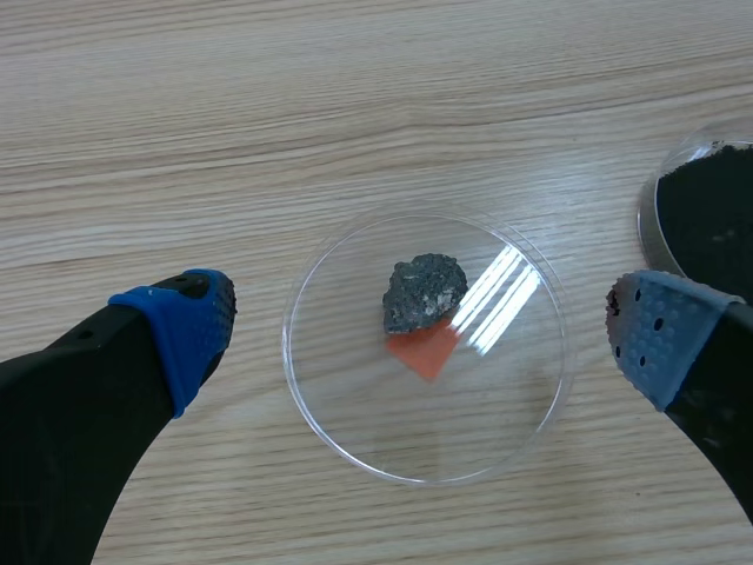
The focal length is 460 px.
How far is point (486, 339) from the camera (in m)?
0.158
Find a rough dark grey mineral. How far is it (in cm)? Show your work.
Position in the image: (427, 285)
Edge pixels: (383, 302), (466, 280)
Apparent size = √((466 − 383)² + (302 − 280)²) = 86 px
Physical size ≈ 2.9 cm
Depth = focal length × physical size ÷ apparent size = 460 × 2.9 ÷ 86 = 15.5 cm
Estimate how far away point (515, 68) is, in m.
0.202
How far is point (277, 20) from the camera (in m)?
0.217
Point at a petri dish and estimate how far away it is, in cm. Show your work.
Position in the image: (453, 429)
Edge pixels: (282, 343), (568, 343)
Apparent size = 568 − 282 = 286 px
Physical size ≈ 9.8 cm
Depth = focal length × physical size ÷ apparent size = 460 × 9.8 ÷ 286 = 15.8 cm
